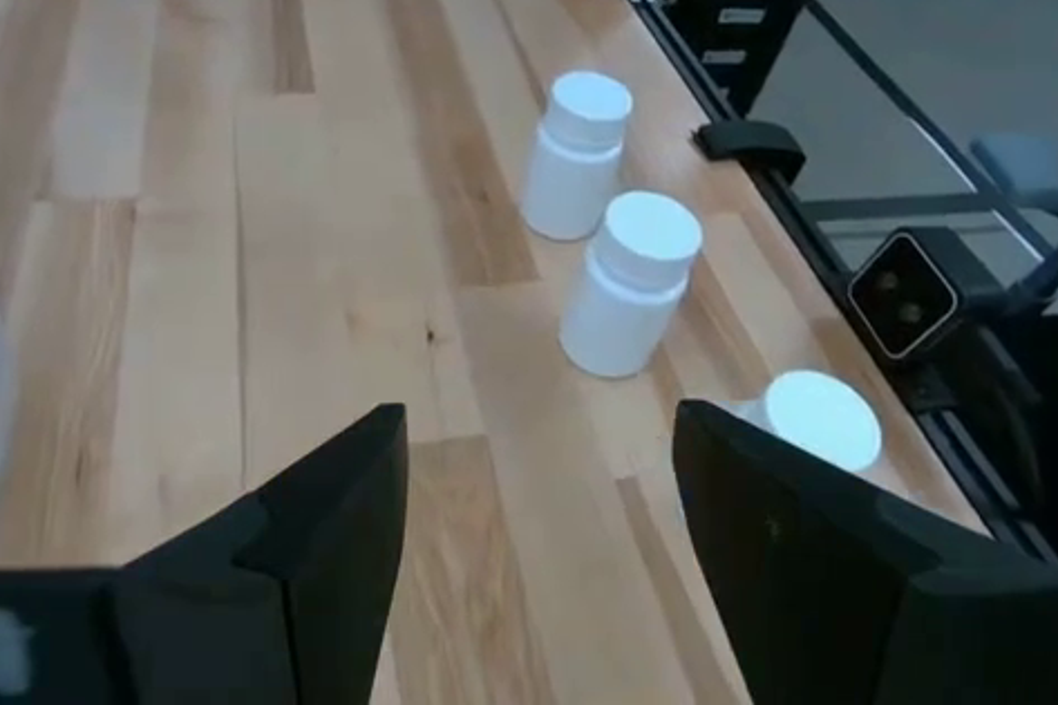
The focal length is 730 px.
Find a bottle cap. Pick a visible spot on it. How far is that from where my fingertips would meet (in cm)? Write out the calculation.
Where the fingertips would meet: at (551, 436), depth ≈ 11.0 cm
Bottle cap: at (649, 233), depth ≈ 25.8 cm
Ahead = object depth - fingertip depth = 25.8 - 11.0 = 14.8 cm
Right of the fingertips ≈ 4.9 cm
Down from the fingertips ≈ -4.6 cm
Distance = sqrt(ahead^2 + right^2 + down^2) = sqrt(14.8^2 + 4.9^2 + (-4.6)^2) = 16.3 cm
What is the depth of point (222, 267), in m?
0.314
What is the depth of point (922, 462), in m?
0.294
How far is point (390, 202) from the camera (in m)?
0.354
